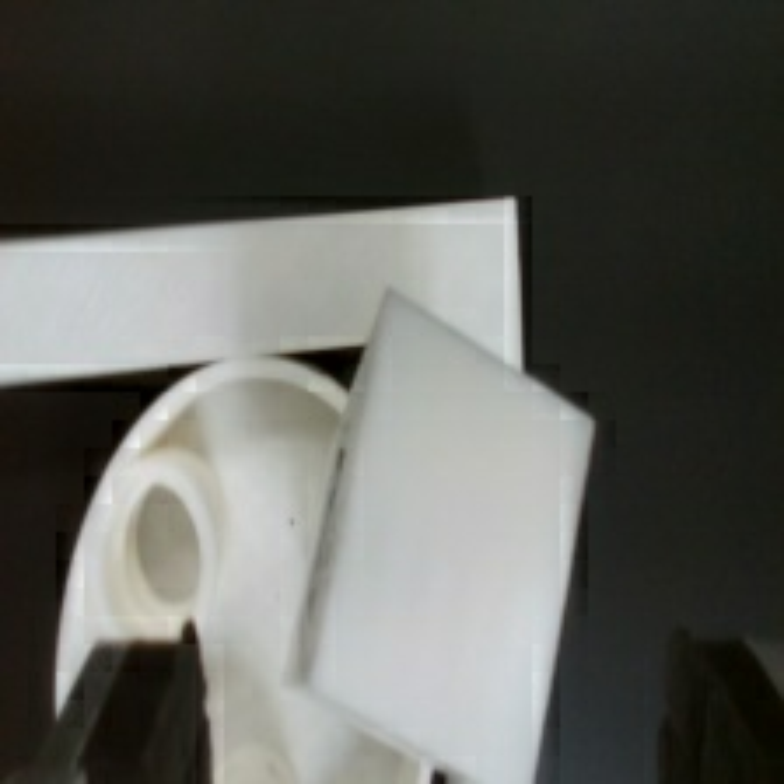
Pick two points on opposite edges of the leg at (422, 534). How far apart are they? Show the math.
True size ≈ 3.6 cm
Endpoints: (331, 514), (570, 568)
Apparent size = √((570 − 331)² + (568 − 514)²) = 245 px
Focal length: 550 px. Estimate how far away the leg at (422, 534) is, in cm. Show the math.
Distance from the camera = focal length × true size / apparent size = 550 × 3.6 / 245 = 8.1 cm
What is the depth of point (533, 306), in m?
0.18
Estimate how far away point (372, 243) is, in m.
0.15
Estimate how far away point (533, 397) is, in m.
0.08
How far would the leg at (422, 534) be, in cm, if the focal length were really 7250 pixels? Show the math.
Distance from the camera = focal length × true size / apparent size = 7250 × 3.6 / 245 = 106.5 cm
